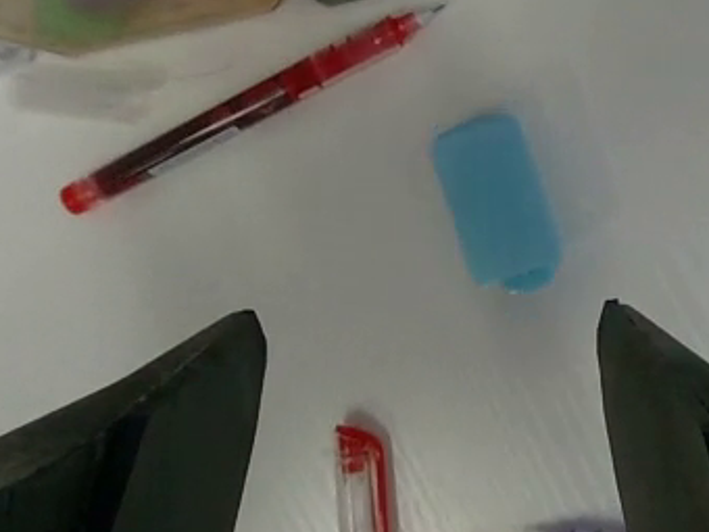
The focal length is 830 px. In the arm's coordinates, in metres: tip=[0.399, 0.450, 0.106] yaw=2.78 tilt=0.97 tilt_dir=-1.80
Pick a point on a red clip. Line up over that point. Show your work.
Red clip: at (363, 466)
Spot straight below the gripper: (490, 310)
Error right in the picture ≈ -0.035 m
Error up in the picture ≈ -0.041 m
Picture right, in the arm's axes = (cos(yaw), sin(yaw)) = (cos(2.78), sin(2.78)) = (-0.935, 0.354)
Picture up, in the arm's axes = (-sin(yaw), cos(yaw)) = (-0.354, -0.935)
Move = error right * picture right + error up * picture up = -0.035 * (-0.935, 0.354) + (-0.041) * (-0.354, -0.935) = (0.047, 0.026) m
New position = tip + move = (0.399, 0.450) + (0.047, 0.026) = (0.446, 0.476) m
Distance to move = sqrt(0.047^2 + 0.026^2) = 0.054 m
Lined up before moving (within 0.02 m)? 0.054 >= 0.02, so no
